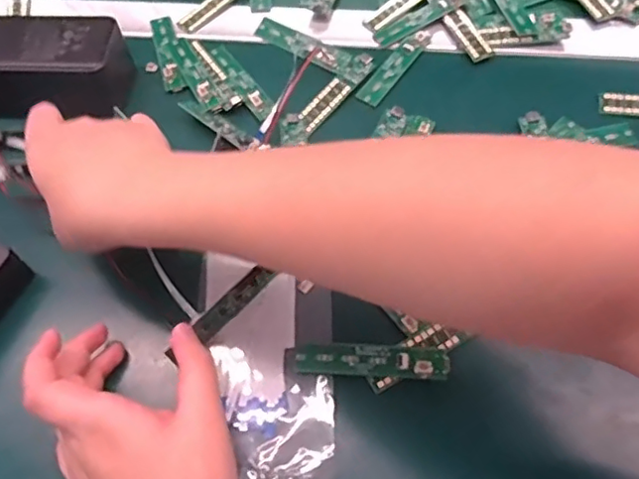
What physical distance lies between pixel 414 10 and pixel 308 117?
137 mm

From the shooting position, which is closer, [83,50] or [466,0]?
[83,50]

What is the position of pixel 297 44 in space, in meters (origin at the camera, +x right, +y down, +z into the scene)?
(-0.017, -0.151, 0.459)

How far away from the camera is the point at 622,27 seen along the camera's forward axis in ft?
1.52

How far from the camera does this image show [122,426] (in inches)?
10.59

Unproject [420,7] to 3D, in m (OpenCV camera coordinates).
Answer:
(0.080, -0.185, 0.475)

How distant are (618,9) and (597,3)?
0.02m

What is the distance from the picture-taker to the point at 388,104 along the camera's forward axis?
430mm

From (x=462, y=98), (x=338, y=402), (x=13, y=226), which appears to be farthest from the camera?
(x=462, y=98)

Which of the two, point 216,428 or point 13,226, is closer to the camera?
point 216,428

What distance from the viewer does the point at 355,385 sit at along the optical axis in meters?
0.34

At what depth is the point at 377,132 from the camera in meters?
0.41

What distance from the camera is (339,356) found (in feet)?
1.13

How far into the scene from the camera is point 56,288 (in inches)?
15.18

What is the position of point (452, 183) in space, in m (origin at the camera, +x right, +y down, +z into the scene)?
(0.049, -0.021, 0.225)

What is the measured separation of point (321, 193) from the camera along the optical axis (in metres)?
0.24

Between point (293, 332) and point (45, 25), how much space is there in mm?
278

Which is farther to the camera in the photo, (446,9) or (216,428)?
(446,9)

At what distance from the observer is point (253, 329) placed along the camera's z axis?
1.160 feet

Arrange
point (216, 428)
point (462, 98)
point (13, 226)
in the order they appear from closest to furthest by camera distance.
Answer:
point (216, 428) → point (13, 226) → point (462, 98)

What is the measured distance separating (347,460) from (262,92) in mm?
258

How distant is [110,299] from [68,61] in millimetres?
163
